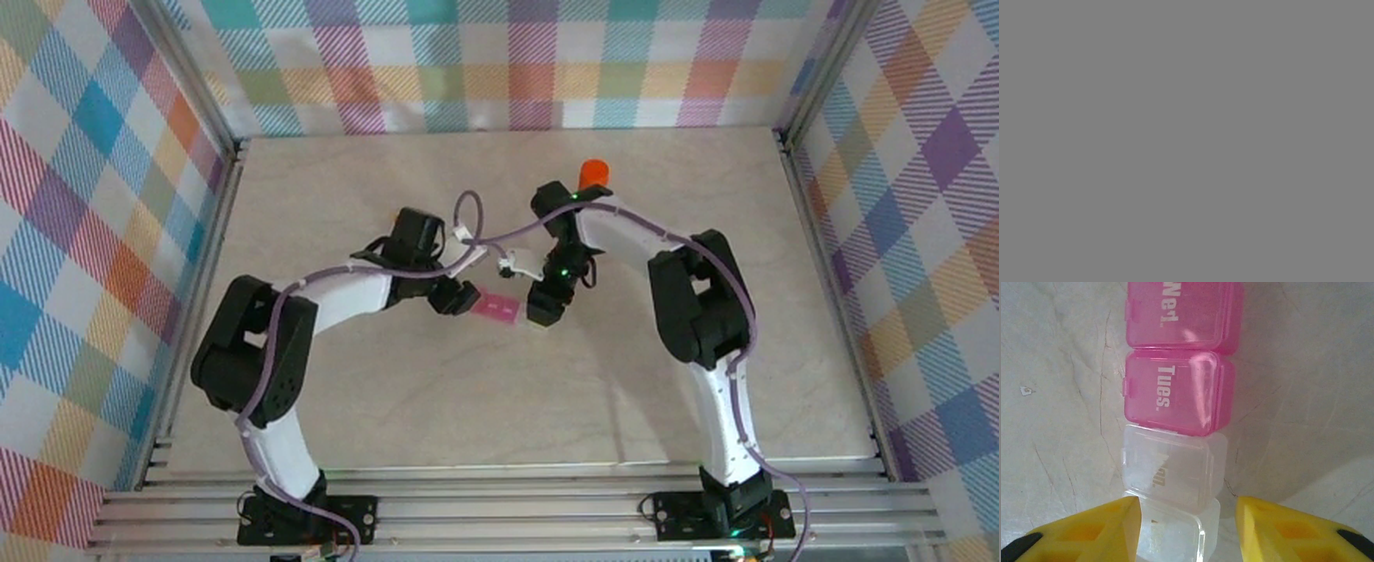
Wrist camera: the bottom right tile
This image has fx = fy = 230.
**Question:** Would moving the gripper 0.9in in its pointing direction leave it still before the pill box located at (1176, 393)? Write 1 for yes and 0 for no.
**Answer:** 0

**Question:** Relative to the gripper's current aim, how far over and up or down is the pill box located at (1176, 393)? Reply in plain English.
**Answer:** Getting the TCP in line with the pill box located at (1176, 393) takes 0.2in to the left and 1.8in up.

